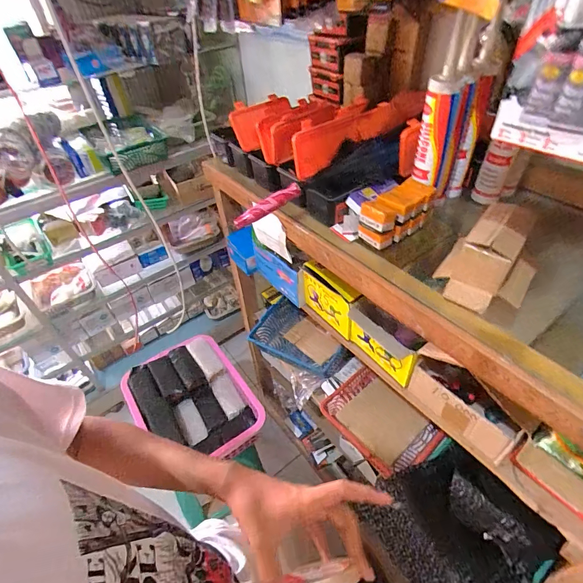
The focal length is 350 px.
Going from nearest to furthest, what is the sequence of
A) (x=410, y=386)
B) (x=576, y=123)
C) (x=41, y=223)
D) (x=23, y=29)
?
(x=576, y=123) → (x=410, y=386) → (x=23, y=29) → (x=41, y=223)

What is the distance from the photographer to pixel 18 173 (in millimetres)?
1032

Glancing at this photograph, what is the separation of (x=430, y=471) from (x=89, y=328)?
1380 mm

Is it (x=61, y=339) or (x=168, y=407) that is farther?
(x=61, y=339)

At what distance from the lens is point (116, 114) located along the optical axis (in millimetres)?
1210

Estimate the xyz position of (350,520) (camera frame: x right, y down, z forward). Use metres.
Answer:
(0.060, 0.235, 0.358)

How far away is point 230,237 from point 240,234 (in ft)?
0.095

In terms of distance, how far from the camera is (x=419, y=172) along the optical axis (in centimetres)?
56.8

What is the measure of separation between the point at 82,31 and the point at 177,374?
1.039 metres

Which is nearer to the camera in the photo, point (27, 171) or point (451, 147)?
point (451, 147)

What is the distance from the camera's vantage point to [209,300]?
68.87 inches

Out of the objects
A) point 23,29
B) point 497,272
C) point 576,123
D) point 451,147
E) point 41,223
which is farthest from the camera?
point 41,223

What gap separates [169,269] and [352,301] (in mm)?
1002

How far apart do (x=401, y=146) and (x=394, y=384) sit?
0.457m

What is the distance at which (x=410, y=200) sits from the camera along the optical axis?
533mm

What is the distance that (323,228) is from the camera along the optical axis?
1.984 ft

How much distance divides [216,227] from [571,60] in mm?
1354

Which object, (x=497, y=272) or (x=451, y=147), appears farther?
(x=451, y=147)

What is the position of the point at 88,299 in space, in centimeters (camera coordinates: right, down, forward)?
(-79.2, 3.0, 136.0)

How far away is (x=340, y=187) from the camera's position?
60.3 cm

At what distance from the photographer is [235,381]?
43.62 inches

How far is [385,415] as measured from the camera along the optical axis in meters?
0.806

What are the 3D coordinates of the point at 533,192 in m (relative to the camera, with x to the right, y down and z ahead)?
(0.438, -0.179, 0.630)
